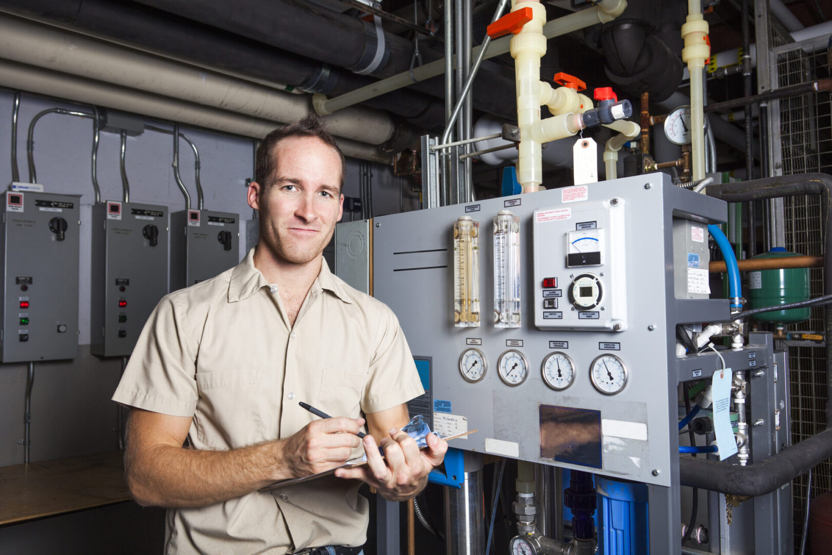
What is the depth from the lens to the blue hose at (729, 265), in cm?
166.5
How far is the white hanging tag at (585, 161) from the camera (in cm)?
160.6
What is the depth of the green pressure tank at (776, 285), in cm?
264.3
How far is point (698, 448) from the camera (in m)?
1.709
